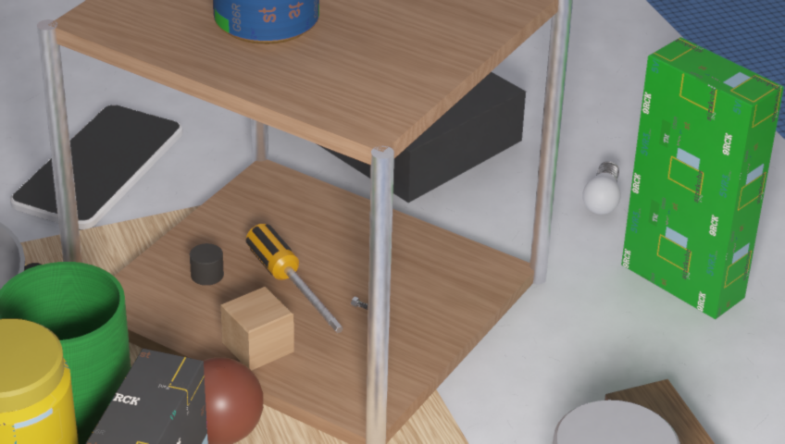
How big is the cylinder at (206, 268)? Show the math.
True span ~ 3.0 cm
Opposite edges: (206, 243), (206, 285)
Apparent span = 285 - 243 = 42 px
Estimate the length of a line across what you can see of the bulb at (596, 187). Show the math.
True span ~ 2.5 cm
Opposite edges: (584, 187), (617, 187)
Apparent span = 617 - 584 = 33 px
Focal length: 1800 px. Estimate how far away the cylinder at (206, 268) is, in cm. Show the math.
Distance from the camera = focal length * true span / apparent span = 1800 * 3.0 / 42 = 128.6 cm
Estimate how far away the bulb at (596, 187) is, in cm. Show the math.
Distance from the camera = focal length * true span / apparent span = 1800 * 2.5 / 33 = 136.4 cm
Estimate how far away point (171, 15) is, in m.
1.13
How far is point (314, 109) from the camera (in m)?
1.05
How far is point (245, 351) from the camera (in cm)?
119.7
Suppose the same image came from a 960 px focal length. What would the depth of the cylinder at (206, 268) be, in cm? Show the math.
Distance from the camera = focal length * true span / apparent span = 960 * 3.0 / 42 = 68.6 cm
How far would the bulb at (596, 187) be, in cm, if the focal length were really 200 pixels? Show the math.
Distance from the camera = focal length * true span / apparent span = 200 * 2.5 / 33 = 15.2 cm
